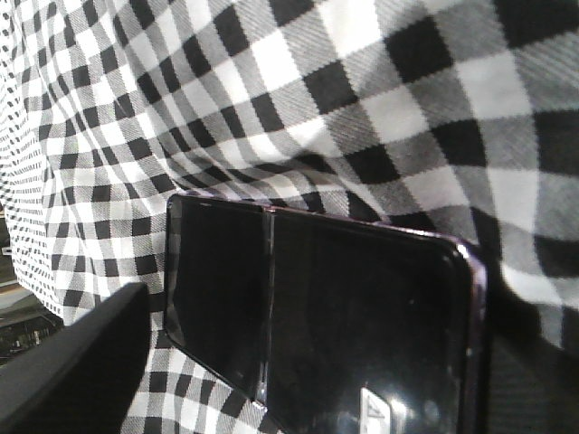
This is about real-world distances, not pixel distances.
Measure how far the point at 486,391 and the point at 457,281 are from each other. 2.4 centimeters.
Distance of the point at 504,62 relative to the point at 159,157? 15.0 centimeters.
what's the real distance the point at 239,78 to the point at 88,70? 13.1 centimeters.
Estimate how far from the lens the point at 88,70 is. 20.6 centimeters.
